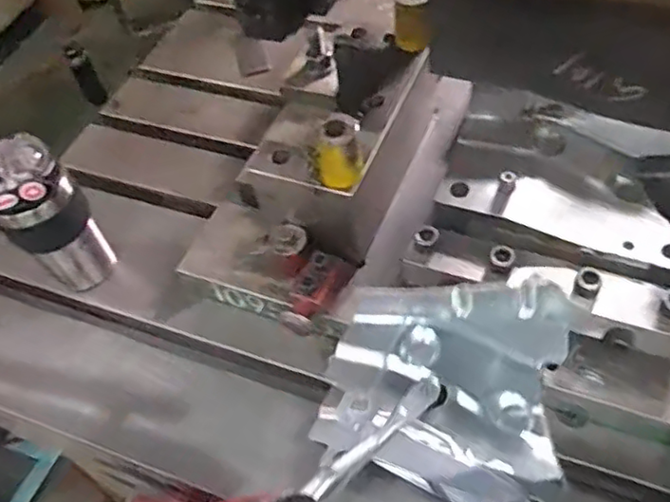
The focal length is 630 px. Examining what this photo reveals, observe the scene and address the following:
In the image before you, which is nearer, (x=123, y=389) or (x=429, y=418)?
(x=429, y=418)

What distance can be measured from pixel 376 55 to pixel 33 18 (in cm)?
206.2

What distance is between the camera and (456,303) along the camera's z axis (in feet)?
1.72

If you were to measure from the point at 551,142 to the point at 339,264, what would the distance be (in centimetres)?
24.8

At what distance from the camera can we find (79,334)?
27.63 inches

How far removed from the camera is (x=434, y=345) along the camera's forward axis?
0.53 m

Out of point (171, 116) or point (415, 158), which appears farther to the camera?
point (171, 116)

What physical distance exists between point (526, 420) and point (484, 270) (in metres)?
0.16

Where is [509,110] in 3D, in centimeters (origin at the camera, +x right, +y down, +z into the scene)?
(17.7, -14.2, 64.5)

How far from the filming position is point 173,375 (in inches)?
26.56

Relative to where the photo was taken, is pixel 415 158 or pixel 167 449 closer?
pixel 167 449

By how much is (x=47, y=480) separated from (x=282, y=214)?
0.63 meters

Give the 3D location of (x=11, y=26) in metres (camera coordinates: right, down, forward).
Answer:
(-1.099, -0.764, 2.259)

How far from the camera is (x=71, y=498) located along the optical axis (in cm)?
99.1

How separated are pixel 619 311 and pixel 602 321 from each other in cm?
1.7

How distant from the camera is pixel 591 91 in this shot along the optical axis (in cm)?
43.5

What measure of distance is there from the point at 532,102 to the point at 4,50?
2160mm

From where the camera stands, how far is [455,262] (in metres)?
0.61

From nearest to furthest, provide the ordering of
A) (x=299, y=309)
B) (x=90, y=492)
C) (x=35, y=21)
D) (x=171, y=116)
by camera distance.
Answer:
(x=299, y=309) → (x=171, y=116) → (x=90, y=492) → (x=35, y=21)

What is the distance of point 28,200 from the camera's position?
0.61m

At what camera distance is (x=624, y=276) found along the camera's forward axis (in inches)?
22.20

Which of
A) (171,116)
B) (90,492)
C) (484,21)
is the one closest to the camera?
(484,21)

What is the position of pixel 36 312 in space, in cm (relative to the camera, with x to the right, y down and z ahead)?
(-32.9, 6.9, 71.4)
